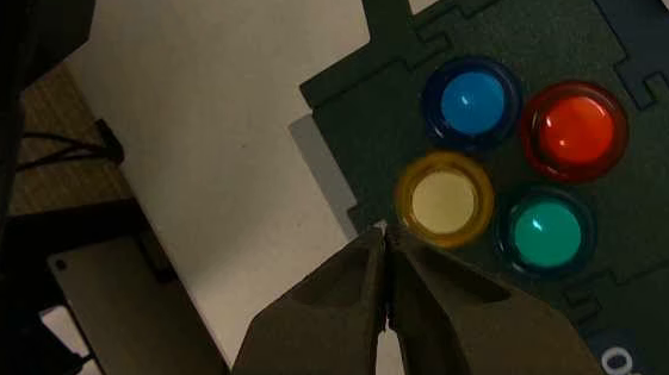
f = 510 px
A grasp on the red button at pixel (575, 132) requires a jaw opening of about three centimetres.
Measured in 3D, the distance from the blue button at pixel (469, 101) to the red button at pixel (575, 132) is three centimetres.
The depth of the red button at pixel (575, 132) is fifteen centimetres.
The depth of the teal button at pixel (545, 232) is sixteen centimetres.
